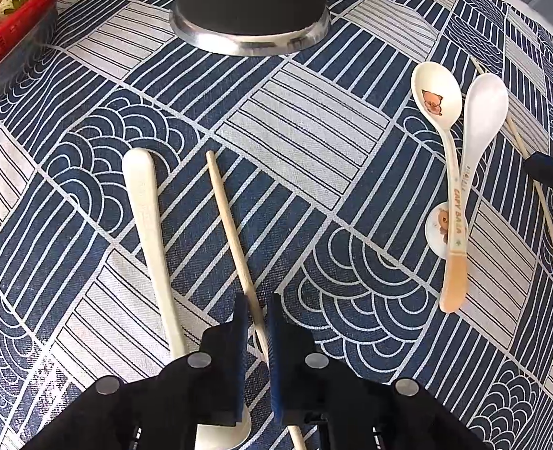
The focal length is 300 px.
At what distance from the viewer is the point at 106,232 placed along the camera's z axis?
0.127 meters

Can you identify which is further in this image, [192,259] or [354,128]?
[354,128]

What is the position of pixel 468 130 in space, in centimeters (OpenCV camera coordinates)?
(12.8, -6.2, 15.7)

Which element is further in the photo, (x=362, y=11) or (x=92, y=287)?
(x=362, y=11)

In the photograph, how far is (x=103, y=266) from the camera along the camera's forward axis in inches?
4.85

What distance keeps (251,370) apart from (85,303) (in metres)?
0.087

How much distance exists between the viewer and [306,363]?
0.078 metres

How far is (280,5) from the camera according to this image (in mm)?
136

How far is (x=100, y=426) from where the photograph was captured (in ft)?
0.155

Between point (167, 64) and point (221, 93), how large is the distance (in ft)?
0.148

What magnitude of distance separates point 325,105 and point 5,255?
0.683ft

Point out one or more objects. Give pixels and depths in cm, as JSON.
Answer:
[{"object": "cream spoon", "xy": [148, 217], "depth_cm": 12.8}, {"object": "wooden chopstick", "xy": [229, 226], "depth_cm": 13.5}]

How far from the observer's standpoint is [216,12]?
138mm

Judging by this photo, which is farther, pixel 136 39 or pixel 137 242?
pixel 136 39

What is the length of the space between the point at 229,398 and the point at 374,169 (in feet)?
0.426

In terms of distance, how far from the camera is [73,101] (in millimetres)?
142

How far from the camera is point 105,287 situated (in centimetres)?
12.1

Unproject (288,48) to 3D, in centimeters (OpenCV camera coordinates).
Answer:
(1.0, -11.2, 16.4)
